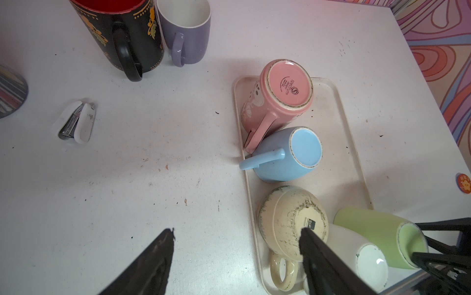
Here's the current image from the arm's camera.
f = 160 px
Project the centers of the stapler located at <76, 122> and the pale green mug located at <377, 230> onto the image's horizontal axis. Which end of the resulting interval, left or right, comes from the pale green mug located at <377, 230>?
Right
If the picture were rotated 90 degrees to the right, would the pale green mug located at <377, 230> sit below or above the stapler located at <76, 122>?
Below
